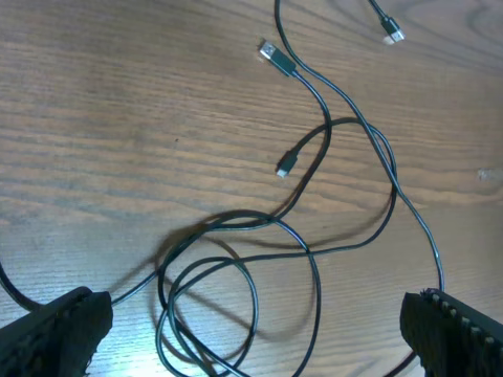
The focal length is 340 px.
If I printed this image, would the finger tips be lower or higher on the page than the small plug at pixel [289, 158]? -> lower
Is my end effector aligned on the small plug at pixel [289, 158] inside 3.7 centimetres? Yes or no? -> no
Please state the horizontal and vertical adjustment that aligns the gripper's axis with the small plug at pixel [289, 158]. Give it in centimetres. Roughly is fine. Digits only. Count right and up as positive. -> 3, -6
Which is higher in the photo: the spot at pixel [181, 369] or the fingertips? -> the fingertips
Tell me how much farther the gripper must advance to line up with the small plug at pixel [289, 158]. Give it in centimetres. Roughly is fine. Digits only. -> 26
